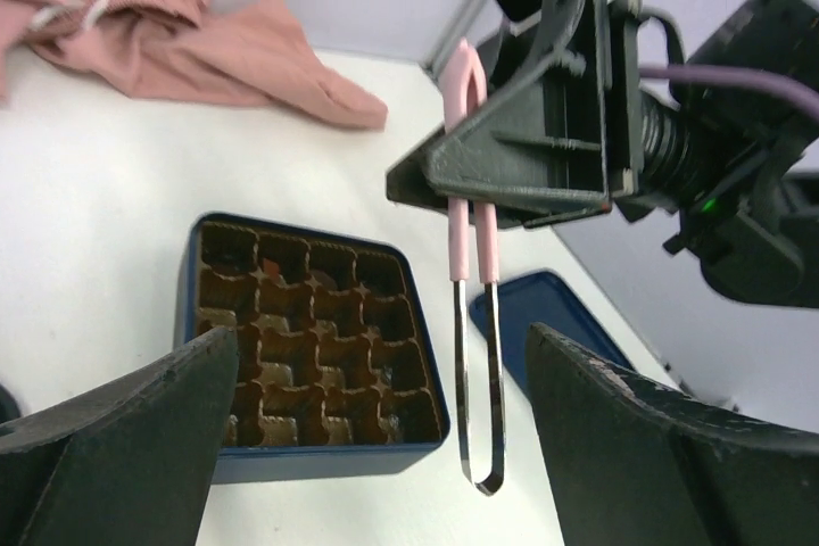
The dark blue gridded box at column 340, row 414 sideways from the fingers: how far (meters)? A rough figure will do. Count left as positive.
0.03
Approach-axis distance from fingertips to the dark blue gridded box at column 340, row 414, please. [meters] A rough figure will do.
0.07
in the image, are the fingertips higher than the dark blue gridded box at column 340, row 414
yes
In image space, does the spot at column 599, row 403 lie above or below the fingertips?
below
